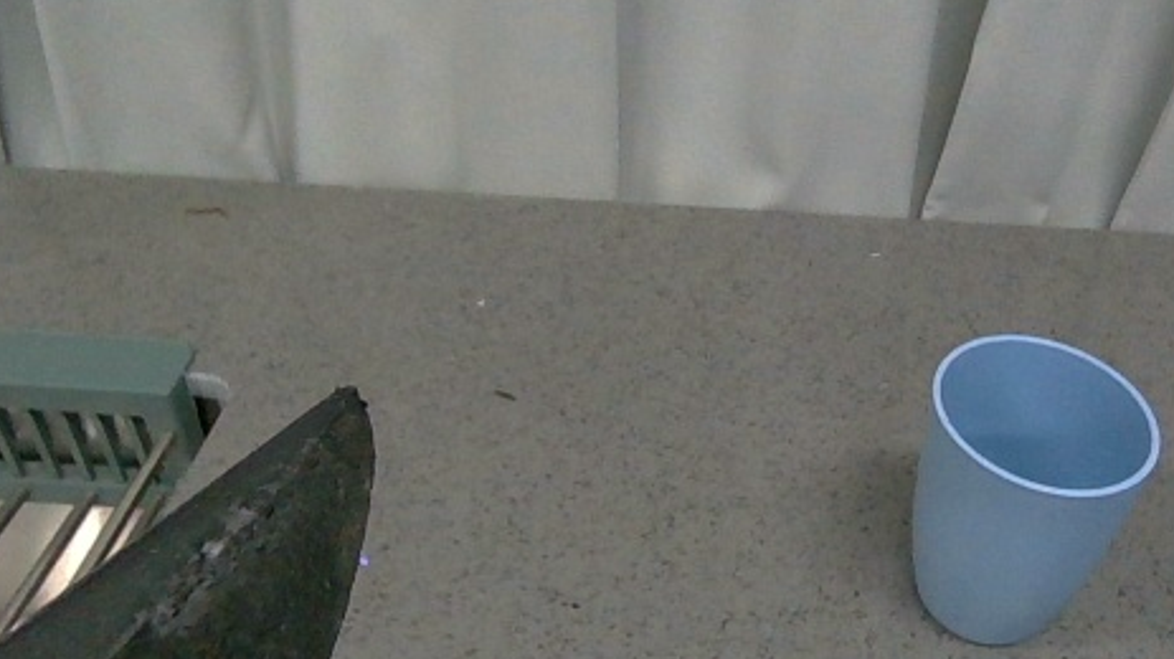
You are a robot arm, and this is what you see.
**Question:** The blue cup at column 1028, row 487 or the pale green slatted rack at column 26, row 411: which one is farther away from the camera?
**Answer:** pale green slatted rack

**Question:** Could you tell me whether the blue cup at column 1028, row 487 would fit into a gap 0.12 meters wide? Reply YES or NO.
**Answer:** YES

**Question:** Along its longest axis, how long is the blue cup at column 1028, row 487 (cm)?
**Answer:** 11.8

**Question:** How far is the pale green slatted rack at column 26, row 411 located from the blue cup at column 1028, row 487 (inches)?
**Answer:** 17.7

